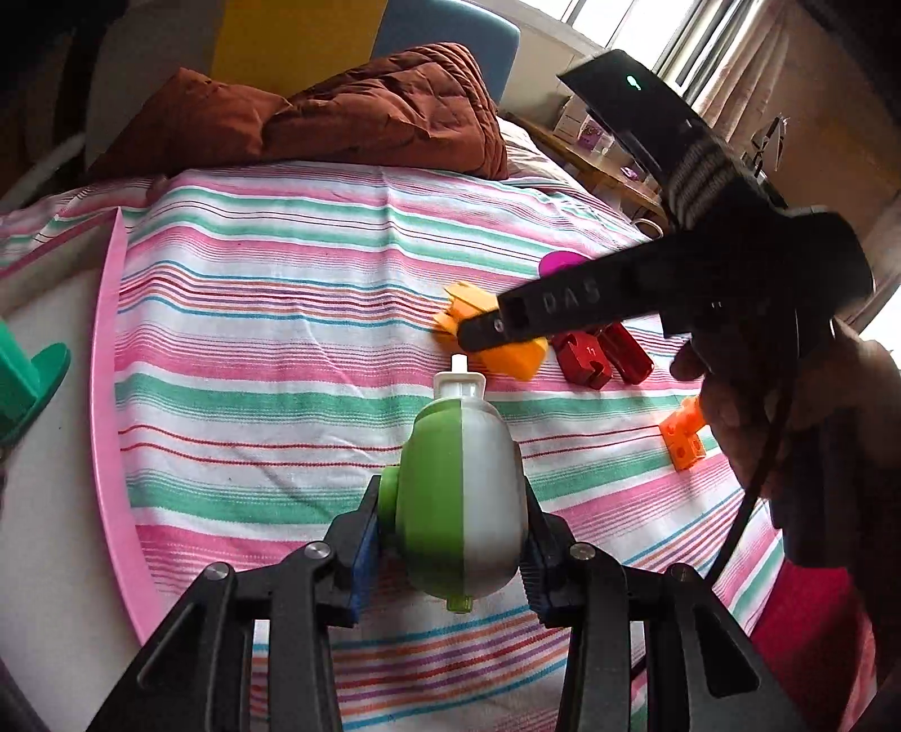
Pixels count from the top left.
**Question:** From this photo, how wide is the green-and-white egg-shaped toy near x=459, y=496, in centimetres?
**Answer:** 4.6 centimetres

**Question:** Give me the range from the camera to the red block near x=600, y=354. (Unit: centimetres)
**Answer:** 22.0 centimetres

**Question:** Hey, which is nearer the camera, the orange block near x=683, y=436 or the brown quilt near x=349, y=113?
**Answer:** The orange block

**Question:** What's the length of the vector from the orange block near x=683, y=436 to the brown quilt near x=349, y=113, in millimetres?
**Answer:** 407 millimetres

